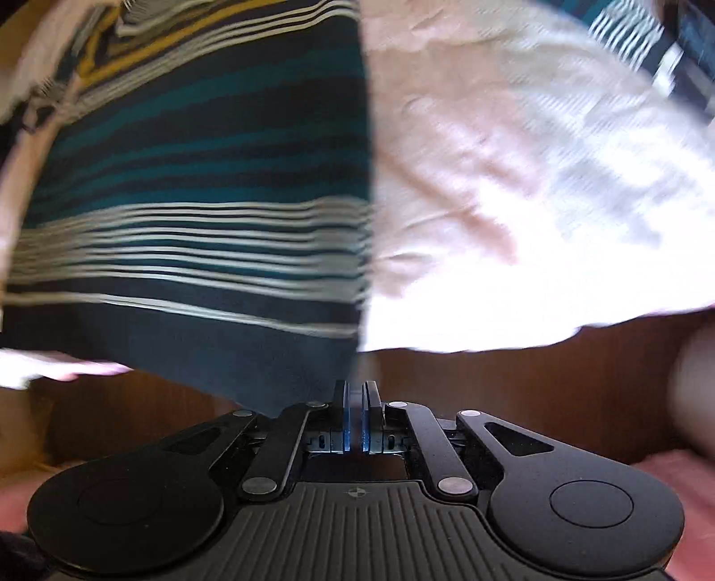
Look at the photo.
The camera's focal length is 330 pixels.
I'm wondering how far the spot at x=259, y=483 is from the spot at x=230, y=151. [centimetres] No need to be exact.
26cm
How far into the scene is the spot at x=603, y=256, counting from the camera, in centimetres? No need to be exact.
22cm
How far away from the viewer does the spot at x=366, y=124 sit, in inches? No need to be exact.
9in
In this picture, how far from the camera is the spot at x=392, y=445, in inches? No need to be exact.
4in
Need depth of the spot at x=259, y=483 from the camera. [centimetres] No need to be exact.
6cm
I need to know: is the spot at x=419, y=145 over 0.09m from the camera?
yes
